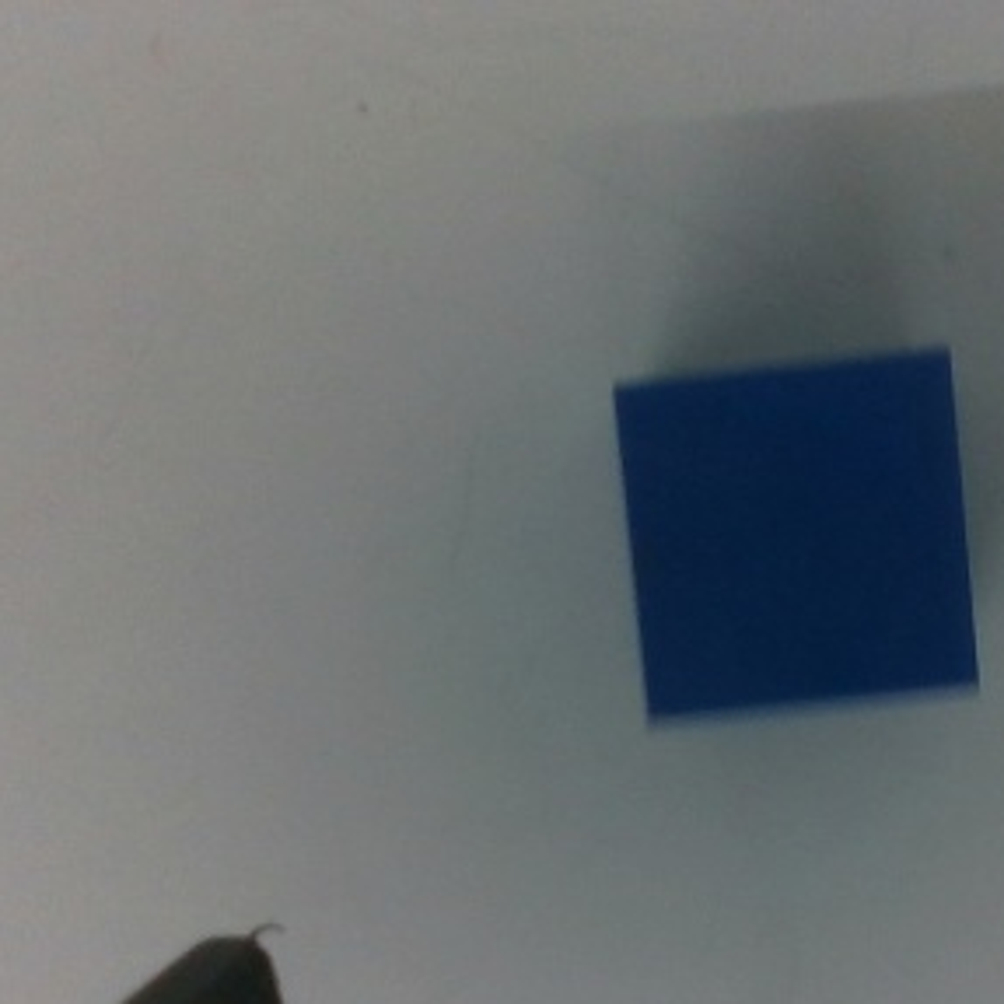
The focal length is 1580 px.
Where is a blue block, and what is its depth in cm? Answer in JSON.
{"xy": [785, 460], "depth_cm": 23.2}
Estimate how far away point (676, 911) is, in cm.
28.8
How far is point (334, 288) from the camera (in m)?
0.277
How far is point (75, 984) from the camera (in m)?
0.292
